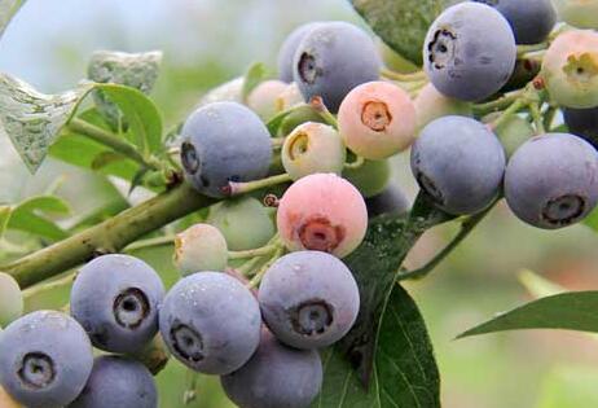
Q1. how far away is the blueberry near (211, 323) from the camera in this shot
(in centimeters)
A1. 26.3 centimeters

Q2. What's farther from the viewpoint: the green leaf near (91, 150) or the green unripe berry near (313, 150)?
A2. the green leaf

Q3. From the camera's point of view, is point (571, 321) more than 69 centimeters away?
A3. no

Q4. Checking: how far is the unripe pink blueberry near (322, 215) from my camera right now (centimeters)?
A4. 26.9 centimeters

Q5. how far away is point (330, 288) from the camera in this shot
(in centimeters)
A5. 26.5 centimeters

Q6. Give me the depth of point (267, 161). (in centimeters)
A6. 29.3 centimeters

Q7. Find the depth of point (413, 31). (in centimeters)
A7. 31.1 centimeters

